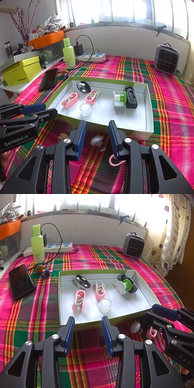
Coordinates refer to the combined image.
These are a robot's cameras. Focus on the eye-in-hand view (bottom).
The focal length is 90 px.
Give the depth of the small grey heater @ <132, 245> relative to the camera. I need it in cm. 41.4 centimetres
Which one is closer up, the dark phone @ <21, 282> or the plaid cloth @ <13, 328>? the plaid cloth
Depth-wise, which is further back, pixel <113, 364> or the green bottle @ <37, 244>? the green bottle @ <37, 244>
